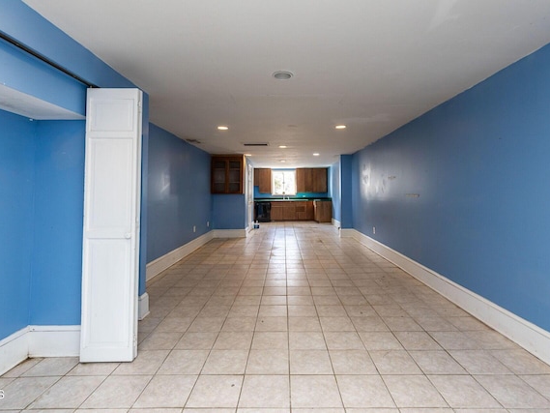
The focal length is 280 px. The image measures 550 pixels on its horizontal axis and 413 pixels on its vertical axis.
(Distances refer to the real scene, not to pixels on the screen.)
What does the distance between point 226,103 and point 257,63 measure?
3.39 feet

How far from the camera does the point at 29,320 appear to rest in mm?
2101

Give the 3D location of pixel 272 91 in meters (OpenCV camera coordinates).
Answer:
(-0.03, -1.12, 2.75)

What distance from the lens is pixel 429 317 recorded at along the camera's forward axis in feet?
8.57

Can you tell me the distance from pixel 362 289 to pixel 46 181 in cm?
327

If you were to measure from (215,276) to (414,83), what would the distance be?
11.1 ft

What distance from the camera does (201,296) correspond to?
3276 millimetres

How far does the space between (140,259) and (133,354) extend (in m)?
0.94

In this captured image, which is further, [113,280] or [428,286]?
[428,286]

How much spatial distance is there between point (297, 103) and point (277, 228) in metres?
6.53

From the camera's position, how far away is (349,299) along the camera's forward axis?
10.2 ft

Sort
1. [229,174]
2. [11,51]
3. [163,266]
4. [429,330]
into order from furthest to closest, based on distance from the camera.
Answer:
[229,174]
[163,266]
[429,330]
[11,51]

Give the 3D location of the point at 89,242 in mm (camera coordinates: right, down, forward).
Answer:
(-1306, 252, 2020)

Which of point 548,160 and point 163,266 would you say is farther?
point 163,266

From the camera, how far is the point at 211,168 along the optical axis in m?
7.24

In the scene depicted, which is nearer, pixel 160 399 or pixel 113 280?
pixel 160 399

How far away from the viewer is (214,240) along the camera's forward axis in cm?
711

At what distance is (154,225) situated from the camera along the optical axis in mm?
4003

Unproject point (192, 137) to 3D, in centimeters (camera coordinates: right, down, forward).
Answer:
(-145, -121, 502)

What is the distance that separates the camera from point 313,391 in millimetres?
1660

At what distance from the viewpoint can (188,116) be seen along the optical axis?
144 inches

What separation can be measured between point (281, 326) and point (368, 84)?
7.67 ft

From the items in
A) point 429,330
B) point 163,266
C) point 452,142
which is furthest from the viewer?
point 163,266
